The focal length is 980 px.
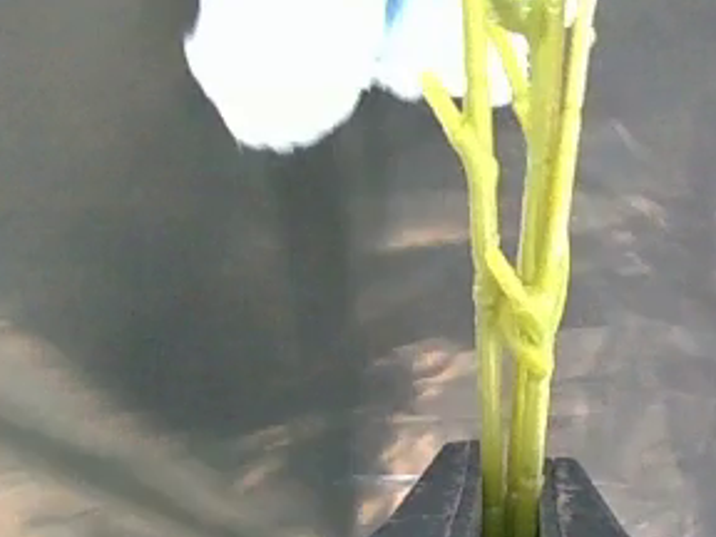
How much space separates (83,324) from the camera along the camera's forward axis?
0.192 meters

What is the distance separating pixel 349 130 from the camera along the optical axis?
196 mm

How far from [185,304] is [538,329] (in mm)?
92

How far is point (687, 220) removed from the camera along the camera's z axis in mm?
205

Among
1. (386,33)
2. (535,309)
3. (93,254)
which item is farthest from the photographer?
(93,254)

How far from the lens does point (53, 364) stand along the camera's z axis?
19.2 cm

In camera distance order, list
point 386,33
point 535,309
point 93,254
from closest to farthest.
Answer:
point 535,309 < point 386,33 < point 93,254

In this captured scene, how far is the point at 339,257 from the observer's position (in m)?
0.197

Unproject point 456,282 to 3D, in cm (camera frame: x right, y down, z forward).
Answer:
(2.0, 0.3, 19.9)

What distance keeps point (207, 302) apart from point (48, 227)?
3.1cm

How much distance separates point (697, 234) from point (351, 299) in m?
0.076

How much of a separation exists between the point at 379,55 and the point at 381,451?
8.2cm

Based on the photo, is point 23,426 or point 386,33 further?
point 23,426

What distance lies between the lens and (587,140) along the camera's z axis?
20.2cm

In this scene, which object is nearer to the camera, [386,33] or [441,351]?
[386,33]

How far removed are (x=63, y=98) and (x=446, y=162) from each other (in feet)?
0.233

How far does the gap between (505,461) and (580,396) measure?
8.8cm

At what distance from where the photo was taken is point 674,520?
0.682 ft

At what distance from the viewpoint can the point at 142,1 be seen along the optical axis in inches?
7.50

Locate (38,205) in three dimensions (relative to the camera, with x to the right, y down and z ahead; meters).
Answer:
(-0.057, -0.011, 0.190)

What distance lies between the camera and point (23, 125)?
18.9 cm

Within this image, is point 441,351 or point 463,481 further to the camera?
point 441,351

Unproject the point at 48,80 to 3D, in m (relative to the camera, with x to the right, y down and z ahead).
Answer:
(-0.054, -0.033, 0.190)
